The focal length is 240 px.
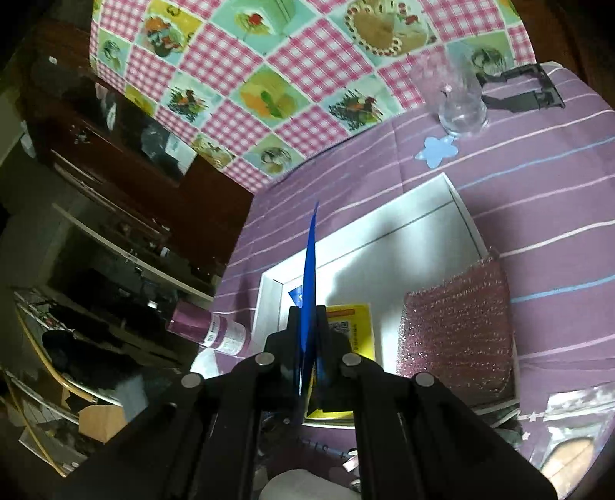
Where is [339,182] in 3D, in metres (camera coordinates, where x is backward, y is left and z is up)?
(-0.386, -0.059, 0.121)

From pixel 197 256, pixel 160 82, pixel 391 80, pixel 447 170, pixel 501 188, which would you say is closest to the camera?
pixel 501 188

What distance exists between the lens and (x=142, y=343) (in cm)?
214.5

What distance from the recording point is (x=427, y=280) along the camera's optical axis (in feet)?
0.626

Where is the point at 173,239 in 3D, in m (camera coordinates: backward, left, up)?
(-1.245, 0.774, 0.086)

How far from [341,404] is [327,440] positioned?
164 mm

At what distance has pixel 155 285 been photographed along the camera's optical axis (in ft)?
9.876

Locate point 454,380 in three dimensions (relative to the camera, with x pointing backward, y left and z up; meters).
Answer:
(-0.106, -0.090, -0.076)

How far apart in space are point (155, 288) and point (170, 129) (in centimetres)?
334.0

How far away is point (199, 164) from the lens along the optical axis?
0.619m

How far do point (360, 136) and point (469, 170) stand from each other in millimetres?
253

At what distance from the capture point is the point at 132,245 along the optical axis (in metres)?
1.831

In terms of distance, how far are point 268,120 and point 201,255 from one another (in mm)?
1121

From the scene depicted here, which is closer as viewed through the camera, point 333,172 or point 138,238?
point 333,172

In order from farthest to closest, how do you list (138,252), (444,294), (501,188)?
1. (138,252)
2. (501,188)
3. (444,294)

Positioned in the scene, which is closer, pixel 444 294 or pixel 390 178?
pixel 444 294

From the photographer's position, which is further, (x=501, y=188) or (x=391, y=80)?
(x=391, y=80)

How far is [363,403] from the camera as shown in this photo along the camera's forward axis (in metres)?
0.061

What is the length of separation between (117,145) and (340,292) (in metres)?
0.897

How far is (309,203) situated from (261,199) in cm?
25.3

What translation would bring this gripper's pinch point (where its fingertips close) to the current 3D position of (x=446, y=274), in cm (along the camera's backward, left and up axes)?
(-5.0, -12.2, 1.8)

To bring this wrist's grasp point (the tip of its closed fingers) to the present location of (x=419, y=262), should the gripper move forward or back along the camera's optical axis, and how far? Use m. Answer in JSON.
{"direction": "forward", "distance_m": 0.076}

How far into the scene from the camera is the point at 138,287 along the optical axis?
9.626 feet

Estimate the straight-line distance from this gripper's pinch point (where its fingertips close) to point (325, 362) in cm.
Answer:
4.8

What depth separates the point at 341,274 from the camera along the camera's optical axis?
276 mm

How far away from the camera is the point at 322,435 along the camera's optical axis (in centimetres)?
18.1

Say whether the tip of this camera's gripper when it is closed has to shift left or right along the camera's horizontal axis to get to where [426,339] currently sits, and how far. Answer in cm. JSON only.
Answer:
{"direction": "right", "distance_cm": 8.4}
